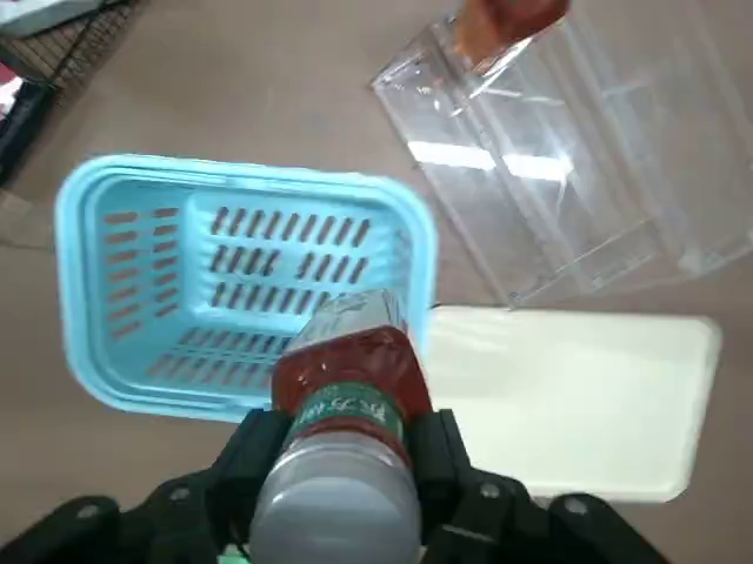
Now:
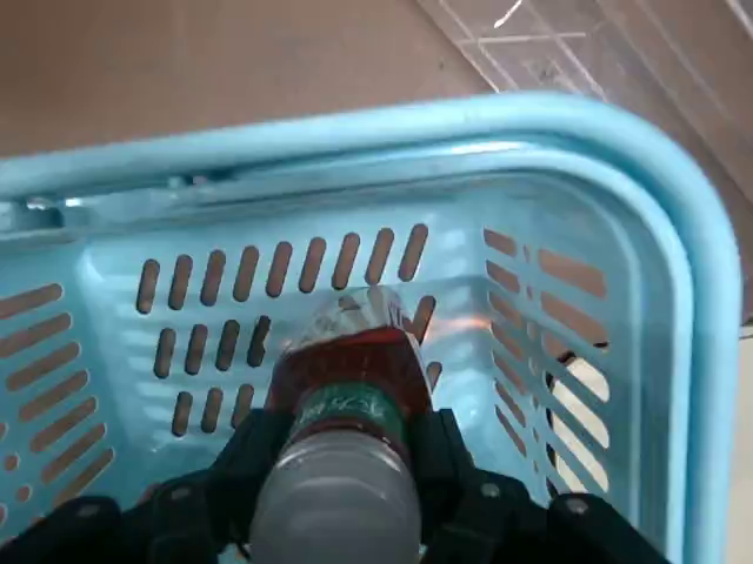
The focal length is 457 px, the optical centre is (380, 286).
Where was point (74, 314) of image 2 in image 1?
[179, 225]
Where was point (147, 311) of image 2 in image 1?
[216, 234]
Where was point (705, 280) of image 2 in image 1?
[425, 245]
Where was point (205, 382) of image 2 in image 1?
[235, 279]
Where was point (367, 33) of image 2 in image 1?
[360, 119]
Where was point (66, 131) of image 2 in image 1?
[198, 132]
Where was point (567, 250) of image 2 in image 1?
[405, 235]
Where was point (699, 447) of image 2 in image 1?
[420, 302]
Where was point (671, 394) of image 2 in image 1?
[414, 282]
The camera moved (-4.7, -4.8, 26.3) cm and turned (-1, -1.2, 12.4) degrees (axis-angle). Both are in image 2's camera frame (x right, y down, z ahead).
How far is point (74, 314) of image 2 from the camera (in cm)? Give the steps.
In image 1: (179, 225)
Lens distortion: small
Corrected for the turn = (179, 225) rotated by (1, 1.2, -12.4) degrees = (181, 261)
Parallax in x = 181 - 74 = 107 px
Pixels from centre = 181 - 380 = -199 px
Depth = (focal length * move right - pixels from centre * move ahead) / parallax = (457 * (-4.7) - (-199) * 26.3) / 107 = (-2147.9 - (-5233.7)) / 107 = 3085.8 / 107 = 28.8 cm
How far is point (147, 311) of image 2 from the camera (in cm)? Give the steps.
In image 1: (216, 234)
Lens distortion: small
Corrected for the turn = (216, 234) rotated by (1, 1.2, -12.4) degrees = (218, 262)
Parallax in x = 218 - 147 = 71 px
Pixels from centre = 218 - 380 = -162 px
Depth = (focal length * move right - pixels from centre * move ahead) / parallax = (457 * (-4.7) - (-162) * 26.3) / 71 = (-2147.9 - (-4260.6)) / 71 = 2112.7 / 71 = 29.8 cm
